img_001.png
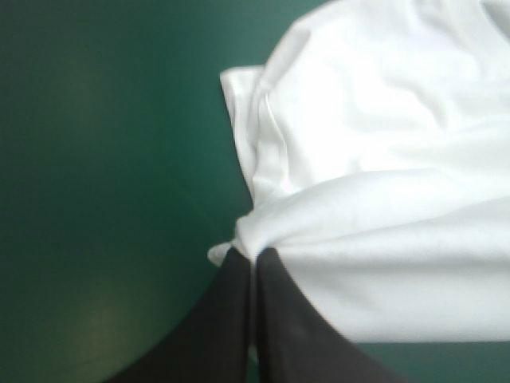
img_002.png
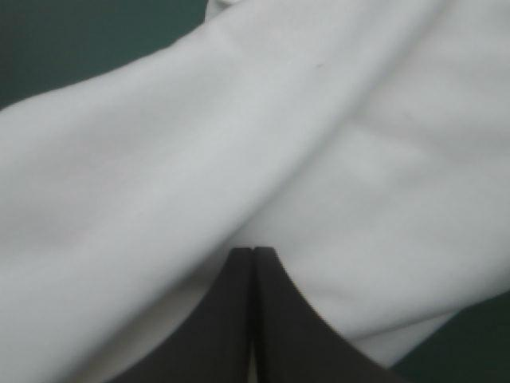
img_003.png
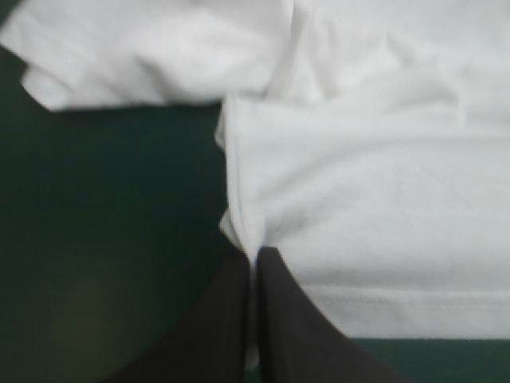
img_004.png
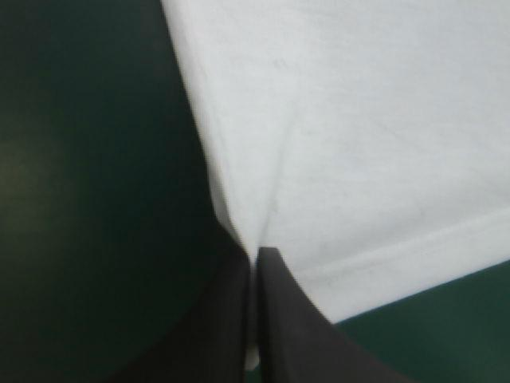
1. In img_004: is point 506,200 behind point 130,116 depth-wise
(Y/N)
Y
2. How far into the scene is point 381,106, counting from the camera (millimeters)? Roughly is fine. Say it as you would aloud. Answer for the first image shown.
Two hundred seventy millimetres
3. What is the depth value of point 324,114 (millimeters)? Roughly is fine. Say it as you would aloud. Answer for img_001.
Two hundred sixty-seven millimetres
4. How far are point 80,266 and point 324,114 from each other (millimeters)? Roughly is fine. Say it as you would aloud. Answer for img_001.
Two hundred two millimetres
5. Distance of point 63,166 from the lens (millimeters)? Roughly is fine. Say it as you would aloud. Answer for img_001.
Three hundred millimetres
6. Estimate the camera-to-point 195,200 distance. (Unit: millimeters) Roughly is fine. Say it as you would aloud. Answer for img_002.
One hundred thirty-two millimetres
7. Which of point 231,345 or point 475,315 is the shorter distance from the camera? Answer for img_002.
Point 231,345
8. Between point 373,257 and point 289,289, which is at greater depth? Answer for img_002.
Point 373,257
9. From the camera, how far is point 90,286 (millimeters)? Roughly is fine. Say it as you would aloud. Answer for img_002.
One hundred twenty-four millimetres
